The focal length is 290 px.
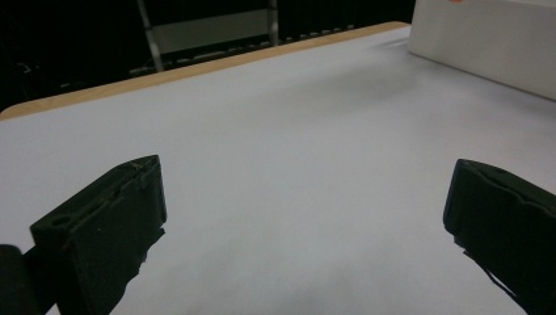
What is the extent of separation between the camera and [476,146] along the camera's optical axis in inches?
10.70

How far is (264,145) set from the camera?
281 mm

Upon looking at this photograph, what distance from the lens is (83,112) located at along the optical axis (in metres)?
0.340

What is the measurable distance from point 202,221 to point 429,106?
283 mm

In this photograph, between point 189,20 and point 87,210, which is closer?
point 87,210

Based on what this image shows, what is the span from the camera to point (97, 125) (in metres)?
0.315

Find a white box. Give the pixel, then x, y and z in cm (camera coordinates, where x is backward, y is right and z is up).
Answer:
[492, 40], at (-36.0, 27.3, 15.0)

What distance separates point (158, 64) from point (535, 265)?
70.64 inches

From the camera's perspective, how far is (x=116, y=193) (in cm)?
6.8

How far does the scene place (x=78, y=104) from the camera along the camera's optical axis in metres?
0.356

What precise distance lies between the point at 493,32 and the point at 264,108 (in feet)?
1.001

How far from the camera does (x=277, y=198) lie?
0.225 metres

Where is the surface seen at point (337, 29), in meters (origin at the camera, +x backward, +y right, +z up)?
(-2.631, 0.551, 1.191)

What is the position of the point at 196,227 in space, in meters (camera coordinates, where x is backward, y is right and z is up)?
(-0.205, -0.059, -0.050)

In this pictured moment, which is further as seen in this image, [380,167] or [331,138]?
[331,138]

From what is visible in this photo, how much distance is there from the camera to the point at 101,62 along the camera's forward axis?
5.023ft

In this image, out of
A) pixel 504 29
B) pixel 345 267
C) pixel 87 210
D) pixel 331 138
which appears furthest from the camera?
pixel 504 29

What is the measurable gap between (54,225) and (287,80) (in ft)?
1.198
